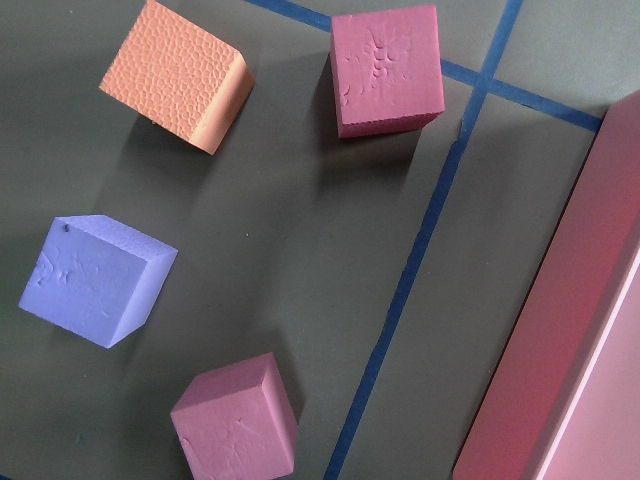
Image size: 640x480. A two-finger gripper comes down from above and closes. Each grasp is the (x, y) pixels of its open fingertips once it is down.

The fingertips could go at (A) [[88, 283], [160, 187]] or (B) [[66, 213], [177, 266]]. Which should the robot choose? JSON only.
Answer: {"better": "B", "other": "finger_hits_object"}

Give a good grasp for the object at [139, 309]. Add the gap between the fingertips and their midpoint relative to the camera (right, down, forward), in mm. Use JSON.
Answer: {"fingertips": [[68, 214], [166, 291]], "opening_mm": 81, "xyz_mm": [-134, 10, 304]}

